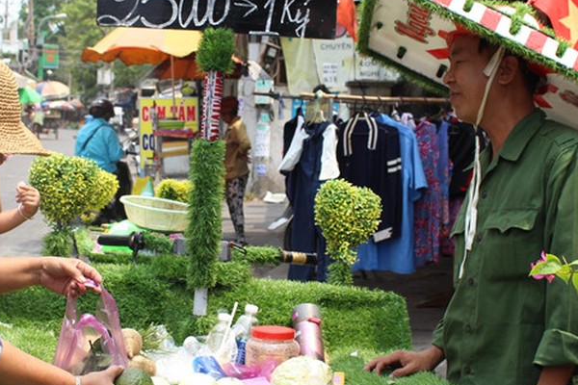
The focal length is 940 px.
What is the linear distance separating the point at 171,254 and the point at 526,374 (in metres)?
1.75

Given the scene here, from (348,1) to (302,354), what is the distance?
5303 millimetres

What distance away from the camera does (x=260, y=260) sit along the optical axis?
4156 millimetres

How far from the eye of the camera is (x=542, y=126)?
284cm

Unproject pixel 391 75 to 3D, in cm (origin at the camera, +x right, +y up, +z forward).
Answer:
(131, 150, 1205)

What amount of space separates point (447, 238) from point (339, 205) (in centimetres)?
515

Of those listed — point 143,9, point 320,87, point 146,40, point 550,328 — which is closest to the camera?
point 550,328

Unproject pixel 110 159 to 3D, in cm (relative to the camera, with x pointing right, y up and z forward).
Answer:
(-204, 38, 1057)

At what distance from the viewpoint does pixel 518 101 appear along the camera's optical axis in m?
2.93

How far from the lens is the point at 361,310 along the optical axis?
402 centimetres

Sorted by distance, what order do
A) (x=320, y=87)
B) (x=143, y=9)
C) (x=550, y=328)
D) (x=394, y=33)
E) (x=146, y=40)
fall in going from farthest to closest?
(x=146, y=40)
(x=320, y=87)
(x=143, y=9)
(x=394, y=33)
(x=550, y=328)

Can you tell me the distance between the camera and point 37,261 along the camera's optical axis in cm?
305

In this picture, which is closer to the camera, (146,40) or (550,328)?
(550,328)

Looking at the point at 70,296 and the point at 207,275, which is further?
the point at 207,275

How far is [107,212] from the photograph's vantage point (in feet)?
34.5

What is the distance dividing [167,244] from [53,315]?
584 millimetres

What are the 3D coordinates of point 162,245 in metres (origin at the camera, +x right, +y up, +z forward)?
(-0.57, -0.24, 4.21)

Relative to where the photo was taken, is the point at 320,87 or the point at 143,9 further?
the point at 320,87

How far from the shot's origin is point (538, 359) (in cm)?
258

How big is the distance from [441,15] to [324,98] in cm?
541

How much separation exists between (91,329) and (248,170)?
907 centimetres

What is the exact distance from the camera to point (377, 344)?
13.1ft

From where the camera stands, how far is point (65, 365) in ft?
9.42
